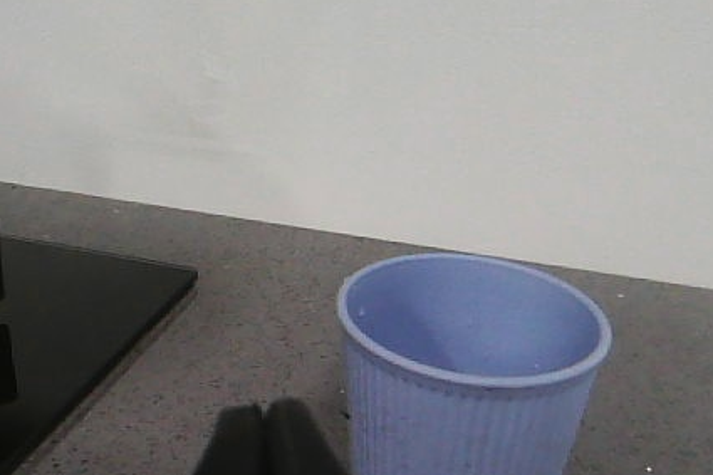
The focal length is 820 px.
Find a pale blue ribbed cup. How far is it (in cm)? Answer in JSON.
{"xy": [473, 351], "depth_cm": 30.2}
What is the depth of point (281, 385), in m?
0.41
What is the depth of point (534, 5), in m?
0.49
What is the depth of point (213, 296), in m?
0.49
